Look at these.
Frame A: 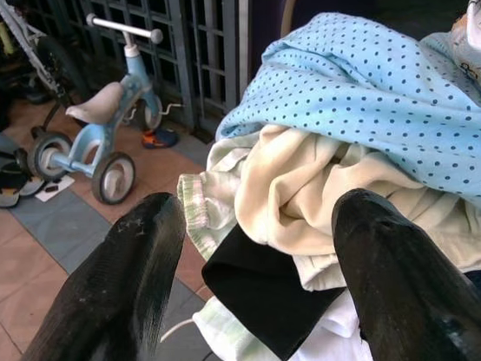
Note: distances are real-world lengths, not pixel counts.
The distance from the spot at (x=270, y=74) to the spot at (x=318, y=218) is 11.7 cm.
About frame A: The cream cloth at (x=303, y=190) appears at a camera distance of 21.4 cm.
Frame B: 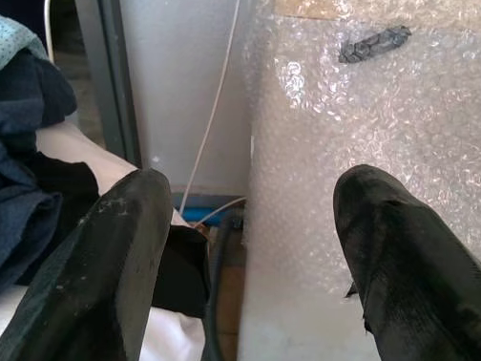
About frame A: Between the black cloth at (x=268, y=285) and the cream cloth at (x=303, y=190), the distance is 6.8 cm.
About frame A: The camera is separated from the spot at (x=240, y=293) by 23.4 cm.
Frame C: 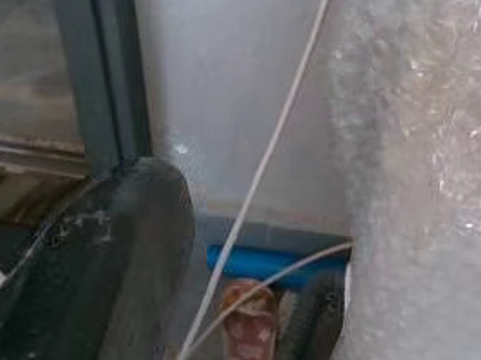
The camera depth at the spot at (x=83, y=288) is 6.9 cm.
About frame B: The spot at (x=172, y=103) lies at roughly 99.8 cm from the camera.
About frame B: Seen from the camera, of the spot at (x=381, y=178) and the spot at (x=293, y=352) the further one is the spot at (x=293, y=352).
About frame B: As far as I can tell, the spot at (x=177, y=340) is 32.1 cm from the camera.
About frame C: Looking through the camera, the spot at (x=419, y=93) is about 17.3 cm away.
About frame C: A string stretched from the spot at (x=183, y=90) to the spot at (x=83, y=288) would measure 87.4 cm.
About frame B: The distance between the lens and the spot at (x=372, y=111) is 33.3 cm.
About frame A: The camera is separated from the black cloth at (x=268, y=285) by 23.1 cm.
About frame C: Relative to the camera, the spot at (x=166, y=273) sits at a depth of 9.1 cm.
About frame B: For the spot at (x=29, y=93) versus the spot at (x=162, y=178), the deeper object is the spot at (x=29, y=93).
